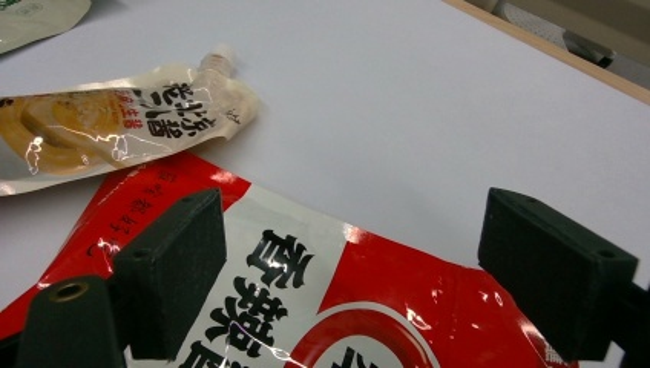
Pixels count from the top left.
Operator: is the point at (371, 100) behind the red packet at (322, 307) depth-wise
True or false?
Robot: True.
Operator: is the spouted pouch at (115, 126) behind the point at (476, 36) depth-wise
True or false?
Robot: False.
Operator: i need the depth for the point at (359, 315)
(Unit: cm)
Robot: The camera is 14.2cm from the point at (359, 315).
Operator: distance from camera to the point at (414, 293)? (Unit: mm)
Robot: The point at (414, 293) sits about 152mm away.
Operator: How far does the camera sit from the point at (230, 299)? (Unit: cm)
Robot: Estimated at 13.4cm.
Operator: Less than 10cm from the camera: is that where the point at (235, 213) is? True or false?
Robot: False.
